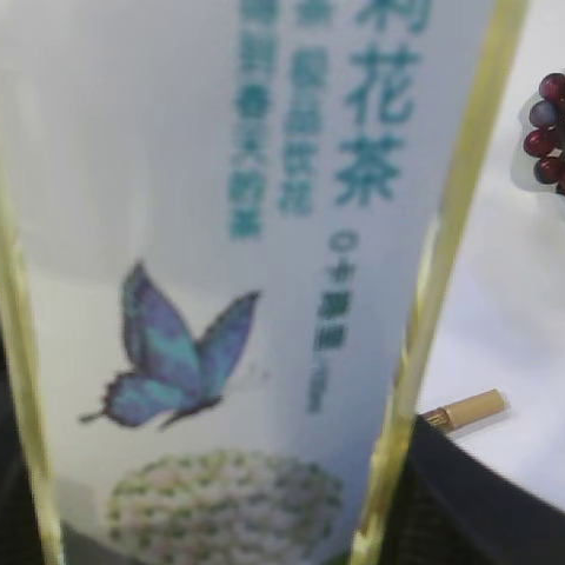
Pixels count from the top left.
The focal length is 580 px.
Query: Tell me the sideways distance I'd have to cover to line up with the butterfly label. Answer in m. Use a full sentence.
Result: The sideways correction needed to align the end effector with the butterfly label is 0.005 m to the left.
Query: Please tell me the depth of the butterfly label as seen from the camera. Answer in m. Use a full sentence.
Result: The z-distance from the camera to the butterfly label is 0.058 m.
